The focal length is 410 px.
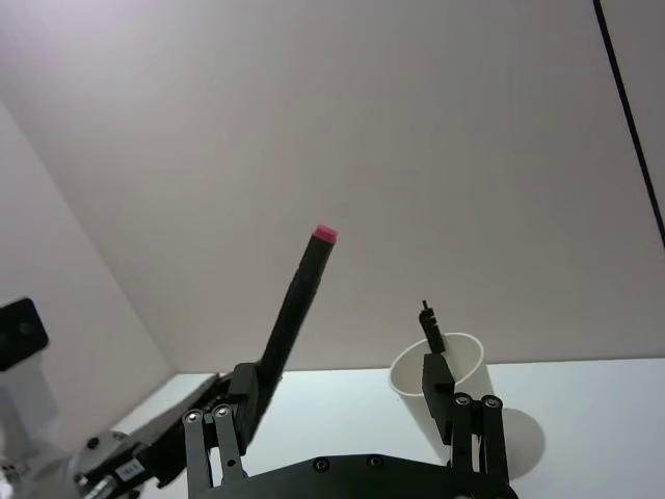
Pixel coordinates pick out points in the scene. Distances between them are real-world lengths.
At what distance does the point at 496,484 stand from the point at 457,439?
1.30 inches

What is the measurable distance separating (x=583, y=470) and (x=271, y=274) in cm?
45.2

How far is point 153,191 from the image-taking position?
697 millimetres

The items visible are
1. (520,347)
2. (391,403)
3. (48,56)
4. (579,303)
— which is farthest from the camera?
(48,56)

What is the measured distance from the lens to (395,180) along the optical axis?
453 mm

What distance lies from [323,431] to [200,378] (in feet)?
1.328

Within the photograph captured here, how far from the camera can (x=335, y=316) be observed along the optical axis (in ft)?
2.008

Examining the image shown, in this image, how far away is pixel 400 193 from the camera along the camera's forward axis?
458mm

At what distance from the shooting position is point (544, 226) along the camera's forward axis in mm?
393

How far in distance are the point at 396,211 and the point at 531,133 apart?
163 mm

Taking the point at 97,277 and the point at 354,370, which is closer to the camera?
the point at 354,370

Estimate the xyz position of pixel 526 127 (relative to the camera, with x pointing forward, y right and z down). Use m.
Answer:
(0.360, 0.174, -0.109)

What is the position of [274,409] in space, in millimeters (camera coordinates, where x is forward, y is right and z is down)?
(637, -86, 248)

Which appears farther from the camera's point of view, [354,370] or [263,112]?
[354,370]

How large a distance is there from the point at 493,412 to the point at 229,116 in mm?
490

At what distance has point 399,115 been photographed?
0.415 m

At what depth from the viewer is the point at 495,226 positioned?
0.419 m

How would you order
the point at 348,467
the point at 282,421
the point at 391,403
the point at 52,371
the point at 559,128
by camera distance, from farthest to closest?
the point at 52,371 → the point at 282,421 → the point at 391,403 → the point at 559,128 → the point at 348,467

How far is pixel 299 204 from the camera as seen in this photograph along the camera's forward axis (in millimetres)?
544

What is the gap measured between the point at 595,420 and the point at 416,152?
30.1cm

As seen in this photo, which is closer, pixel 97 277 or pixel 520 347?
pixel 520 347

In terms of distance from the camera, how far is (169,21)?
507mm

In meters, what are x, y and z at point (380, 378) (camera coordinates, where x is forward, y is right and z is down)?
(0.572, 0.071, 0.181)
